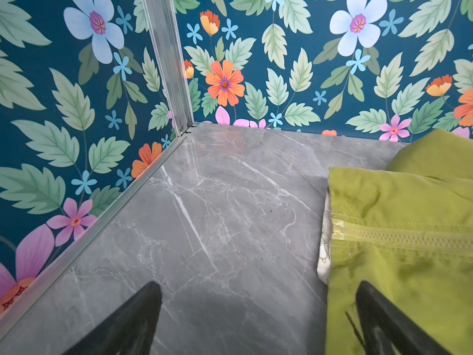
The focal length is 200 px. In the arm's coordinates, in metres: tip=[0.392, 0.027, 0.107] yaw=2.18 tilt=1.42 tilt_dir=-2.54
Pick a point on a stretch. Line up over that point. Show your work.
Stretch: pixel (432, 240)
Going straight down, the gripper lands: below the image
Offset right in the image ≈ 0.157 m
Offset up in the image ≈ 0.064 m
Image right, in the arm's axes = (cos(yaw), sin(yaw)) = (cos(2.18), sin(2.18)) = (-0.572, 0.820)
Image up, in the arm's axes = (-sin(yaw), cos(yaw)) = (-0.820, -0.572)
Move = offset right * image right + offset up * image up = 0.157 * (-0.572, 0.820) + 0.064 * (-0.820, -0.572) = (-0.142, 0.092) m
New position = tip + move = (0.392, 0.027) + (-0.142, 0.092) = (0.250, 0.119) m
Length of the move = sqrt((-0.142)^2 + 0.092^2) = 0.169 m
Already lined up (within 0.02 m)? 0.169 >= 0.02, so no
